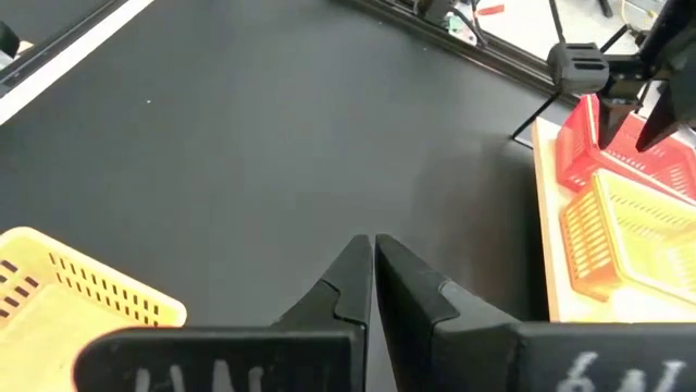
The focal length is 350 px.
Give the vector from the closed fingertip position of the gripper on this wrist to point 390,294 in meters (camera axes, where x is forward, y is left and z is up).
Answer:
(-0.026, 0.000, -0.004)

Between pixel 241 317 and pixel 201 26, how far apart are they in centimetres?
34.1

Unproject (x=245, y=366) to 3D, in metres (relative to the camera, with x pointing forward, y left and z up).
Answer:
(0.034, 0.010, -0.017)

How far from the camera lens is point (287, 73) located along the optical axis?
423 mm

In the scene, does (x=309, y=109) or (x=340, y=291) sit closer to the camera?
(x=340, y=291)

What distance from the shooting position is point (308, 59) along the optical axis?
1.469 feet

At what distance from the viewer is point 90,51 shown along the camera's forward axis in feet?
1.155

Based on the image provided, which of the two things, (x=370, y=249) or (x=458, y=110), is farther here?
(x=458, y=110)

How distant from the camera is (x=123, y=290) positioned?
219 millimetres

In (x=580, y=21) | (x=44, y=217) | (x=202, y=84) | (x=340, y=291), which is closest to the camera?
(x=340, y=291)

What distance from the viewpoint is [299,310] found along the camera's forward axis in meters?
0.063

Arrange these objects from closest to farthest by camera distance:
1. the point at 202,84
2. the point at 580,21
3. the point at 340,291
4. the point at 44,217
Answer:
the point at 340,291 → the point at 44,217 → the point at 202,84 → the point at 580,21

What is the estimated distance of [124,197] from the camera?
0.293 m

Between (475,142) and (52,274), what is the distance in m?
0.454

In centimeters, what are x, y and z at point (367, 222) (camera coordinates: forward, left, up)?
(35.4, -2.1, -2.6)

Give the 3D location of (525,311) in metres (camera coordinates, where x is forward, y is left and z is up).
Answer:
(0.359, -0.183, -0.117)

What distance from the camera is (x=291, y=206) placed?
1.106 ft

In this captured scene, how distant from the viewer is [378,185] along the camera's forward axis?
38.1 cm

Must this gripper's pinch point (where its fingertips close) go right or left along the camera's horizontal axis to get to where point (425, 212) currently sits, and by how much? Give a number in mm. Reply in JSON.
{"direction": "right", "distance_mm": 75}

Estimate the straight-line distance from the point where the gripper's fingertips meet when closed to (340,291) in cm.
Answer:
4.1

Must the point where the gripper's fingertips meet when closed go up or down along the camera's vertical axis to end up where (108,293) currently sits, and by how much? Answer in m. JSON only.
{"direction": "down", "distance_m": 0.045}

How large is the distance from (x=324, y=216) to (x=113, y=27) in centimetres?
30.6

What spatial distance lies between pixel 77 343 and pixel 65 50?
0.912ft

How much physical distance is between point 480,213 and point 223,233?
0.280 m

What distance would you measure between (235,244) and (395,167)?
0.639 ft

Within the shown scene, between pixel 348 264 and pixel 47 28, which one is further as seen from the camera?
pixel 47 28

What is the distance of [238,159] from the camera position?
344 millimetres
